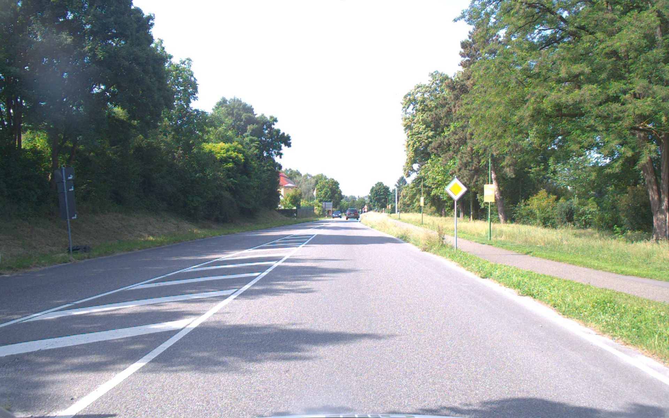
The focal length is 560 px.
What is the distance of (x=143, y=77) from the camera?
2442 cm

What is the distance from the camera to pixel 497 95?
2486cm

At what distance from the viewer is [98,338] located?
6.62 meters

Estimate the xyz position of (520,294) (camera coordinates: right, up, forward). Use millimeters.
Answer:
(3473, -1632, 10849)

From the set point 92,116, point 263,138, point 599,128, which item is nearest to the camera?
point 599,128

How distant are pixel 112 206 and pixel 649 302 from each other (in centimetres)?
2913

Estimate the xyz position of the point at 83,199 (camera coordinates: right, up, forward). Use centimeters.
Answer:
(-1382, 29, 3035)

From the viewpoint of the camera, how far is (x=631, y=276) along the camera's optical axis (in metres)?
13.7

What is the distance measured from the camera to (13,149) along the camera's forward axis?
75.9 ft

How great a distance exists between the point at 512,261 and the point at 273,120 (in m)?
52.8

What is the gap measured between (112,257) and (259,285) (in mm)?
10229

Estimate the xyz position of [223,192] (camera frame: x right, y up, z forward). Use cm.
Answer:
(-943, 104, 4554)

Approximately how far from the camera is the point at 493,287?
1191 centimetres

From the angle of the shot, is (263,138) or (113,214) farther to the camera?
(263,138)

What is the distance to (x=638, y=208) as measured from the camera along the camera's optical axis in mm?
30405

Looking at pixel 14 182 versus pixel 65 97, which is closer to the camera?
pixel 14 182

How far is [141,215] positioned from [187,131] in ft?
27.6

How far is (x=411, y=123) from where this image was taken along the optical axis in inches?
2892

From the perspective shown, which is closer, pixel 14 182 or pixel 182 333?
pixel 182 333

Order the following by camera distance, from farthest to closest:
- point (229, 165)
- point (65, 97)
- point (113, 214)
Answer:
point (229, 165), point (113, 214), point (65, 97)

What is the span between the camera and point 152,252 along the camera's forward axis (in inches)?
838

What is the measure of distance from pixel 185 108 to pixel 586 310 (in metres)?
40.4

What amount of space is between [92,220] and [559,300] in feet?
80.1
